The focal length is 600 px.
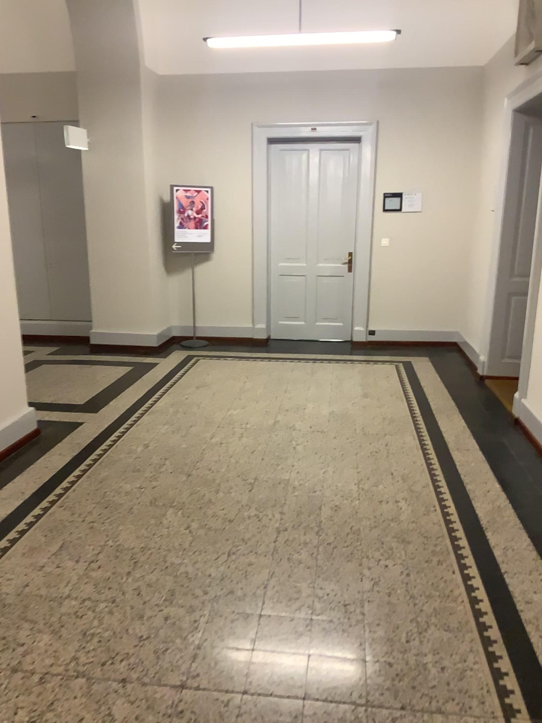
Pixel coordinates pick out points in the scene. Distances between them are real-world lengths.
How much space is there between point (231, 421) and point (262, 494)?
3.91 feet

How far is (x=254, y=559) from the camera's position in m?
2.70

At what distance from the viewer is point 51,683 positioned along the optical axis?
1.98 m

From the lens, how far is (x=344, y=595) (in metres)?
2.44

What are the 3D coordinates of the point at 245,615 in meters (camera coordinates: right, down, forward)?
(-0.09, 1.02, 2.32)

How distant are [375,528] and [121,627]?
1307 mm

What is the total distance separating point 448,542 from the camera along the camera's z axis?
9.30 ft

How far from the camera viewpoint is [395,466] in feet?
12.1

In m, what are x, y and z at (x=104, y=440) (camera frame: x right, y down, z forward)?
(-1.12, 0.59, 4.06)

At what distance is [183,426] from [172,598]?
1.98 meters

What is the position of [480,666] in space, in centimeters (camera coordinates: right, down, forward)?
(73, 108, 207)

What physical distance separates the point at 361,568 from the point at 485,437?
187cm

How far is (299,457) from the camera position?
3.81 m

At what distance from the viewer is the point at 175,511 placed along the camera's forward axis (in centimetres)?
313

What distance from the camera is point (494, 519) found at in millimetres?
3025

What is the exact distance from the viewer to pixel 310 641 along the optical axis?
219 cm

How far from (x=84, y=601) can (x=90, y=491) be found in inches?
39.7

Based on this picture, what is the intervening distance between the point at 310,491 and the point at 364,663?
4.31ft
